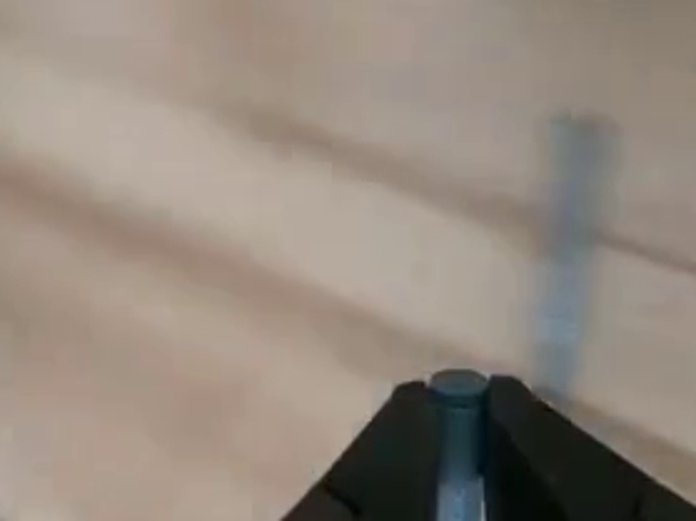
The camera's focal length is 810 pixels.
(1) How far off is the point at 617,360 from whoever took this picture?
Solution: 0.220 m.
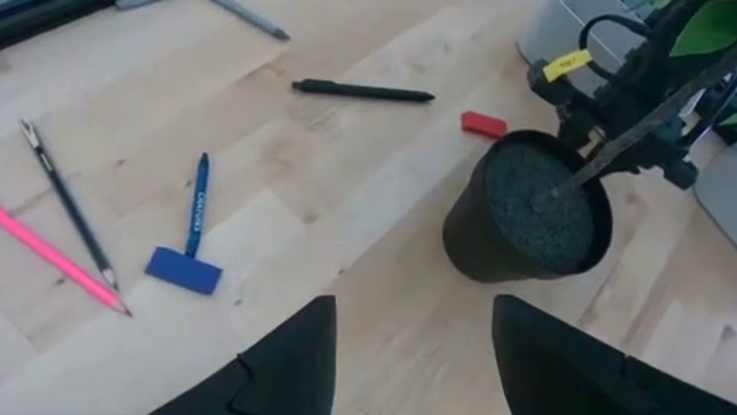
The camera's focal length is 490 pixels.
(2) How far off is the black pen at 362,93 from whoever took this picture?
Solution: 0.477 m.
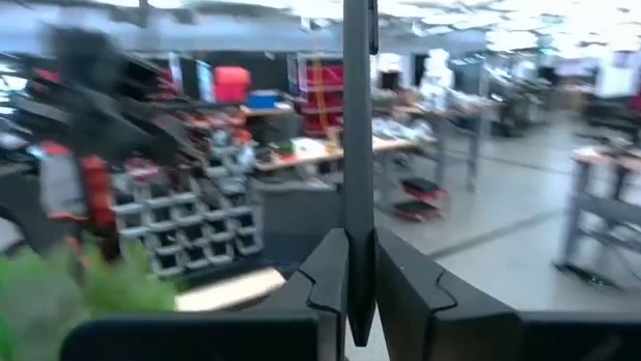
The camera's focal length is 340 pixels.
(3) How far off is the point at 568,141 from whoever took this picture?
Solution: 5.080 m.
